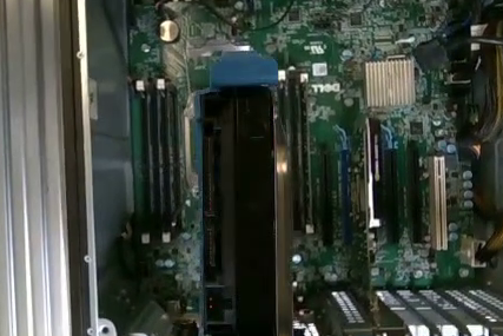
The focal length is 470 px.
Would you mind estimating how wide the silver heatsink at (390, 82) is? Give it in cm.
4.5 cm
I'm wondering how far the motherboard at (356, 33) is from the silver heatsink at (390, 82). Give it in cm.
5.8 cm
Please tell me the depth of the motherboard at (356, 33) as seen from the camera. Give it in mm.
444 mm
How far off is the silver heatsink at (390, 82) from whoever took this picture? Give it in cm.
43.3 cm
